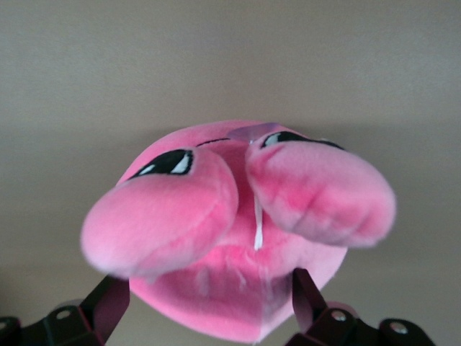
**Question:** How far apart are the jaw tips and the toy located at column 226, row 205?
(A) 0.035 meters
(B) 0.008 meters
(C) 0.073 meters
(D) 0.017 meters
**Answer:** C

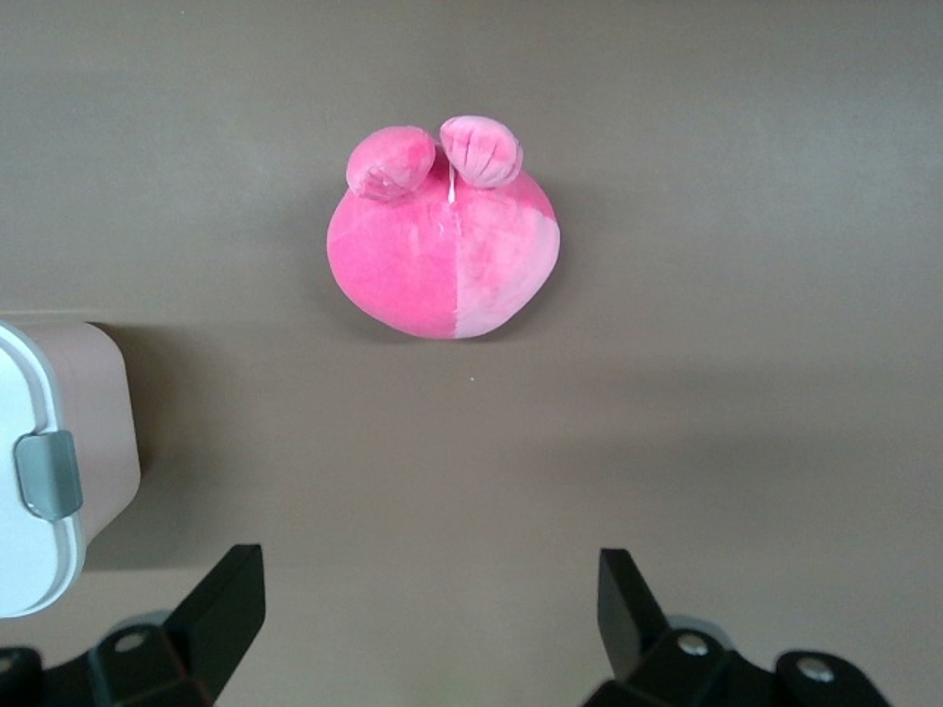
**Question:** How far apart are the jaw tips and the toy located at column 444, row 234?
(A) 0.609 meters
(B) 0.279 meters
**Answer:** B

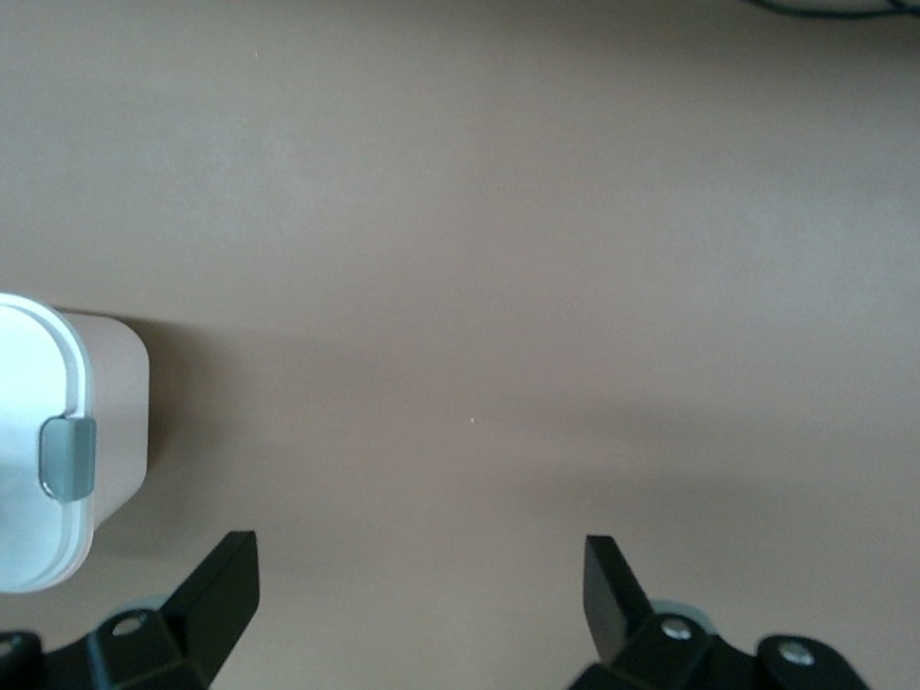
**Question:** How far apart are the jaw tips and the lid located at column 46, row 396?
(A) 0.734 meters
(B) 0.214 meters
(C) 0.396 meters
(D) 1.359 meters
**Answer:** C

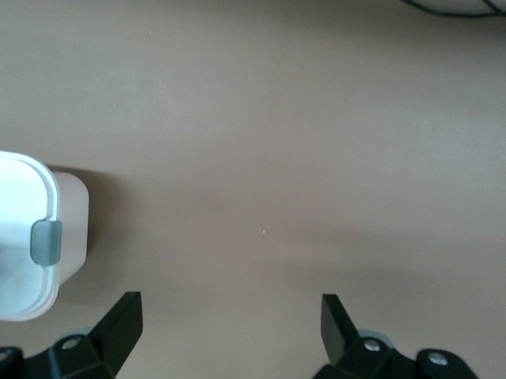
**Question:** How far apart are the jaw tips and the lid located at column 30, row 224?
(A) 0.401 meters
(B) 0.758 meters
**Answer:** A

